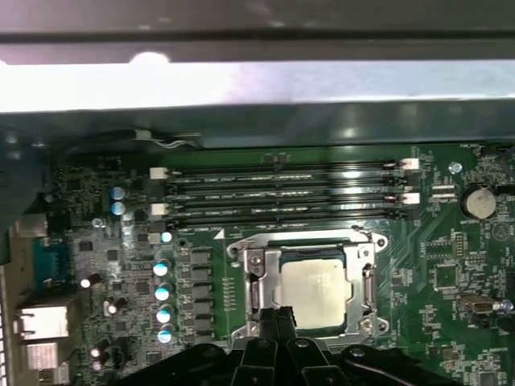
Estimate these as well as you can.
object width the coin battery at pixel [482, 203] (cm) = 2.3
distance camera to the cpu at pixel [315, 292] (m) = 0.198
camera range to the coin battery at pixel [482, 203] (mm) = 205
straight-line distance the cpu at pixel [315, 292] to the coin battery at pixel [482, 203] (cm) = 12.3
